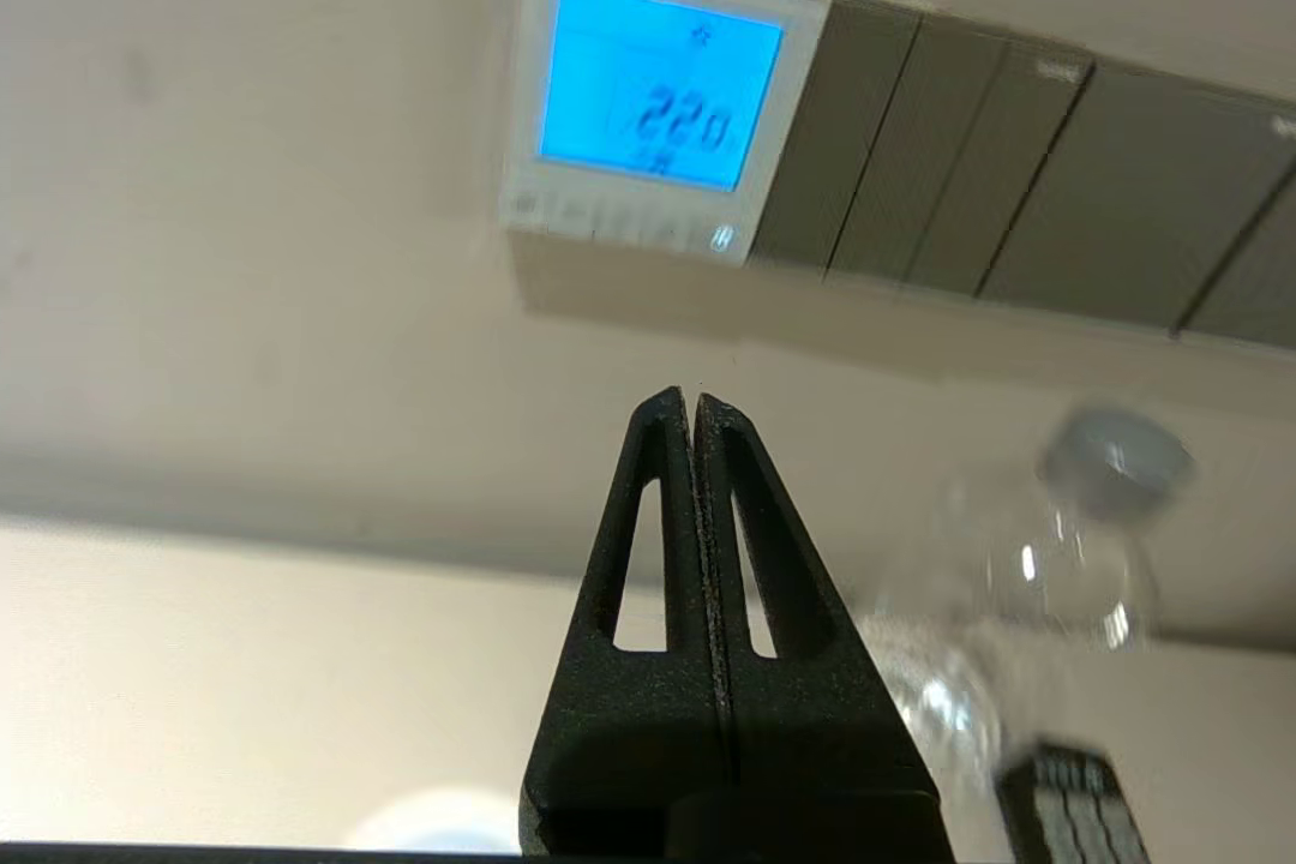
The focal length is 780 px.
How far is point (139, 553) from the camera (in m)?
0.340
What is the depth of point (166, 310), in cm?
29.8
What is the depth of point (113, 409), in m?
0.328
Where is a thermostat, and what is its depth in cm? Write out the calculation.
Position in the image: (659, 82)
Edge pixels: (513, 101), (787, 133)
Size in the image = √((787 - 513)² + (133 - 101)²) = 276 px
Actual size ≈ 8.4 cm
Depth = focal length · actual size / size in the image = 780 · 8.4 / 276 = 23.7 cm
